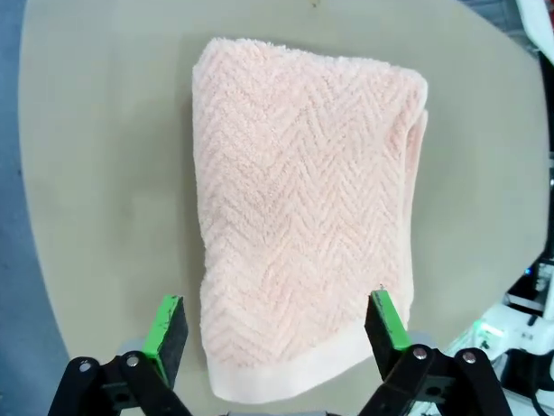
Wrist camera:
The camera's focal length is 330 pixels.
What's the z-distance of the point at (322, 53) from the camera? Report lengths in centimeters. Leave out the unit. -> 28.7
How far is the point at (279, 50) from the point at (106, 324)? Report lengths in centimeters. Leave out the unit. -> 23.0
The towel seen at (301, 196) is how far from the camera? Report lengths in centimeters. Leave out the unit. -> 22.1
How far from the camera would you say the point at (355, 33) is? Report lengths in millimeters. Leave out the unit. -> 306
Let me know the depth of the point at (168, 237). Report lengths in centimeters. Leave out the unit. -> 23.3
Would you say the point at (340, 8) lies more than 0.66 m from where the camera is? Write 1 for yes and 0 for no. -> 0
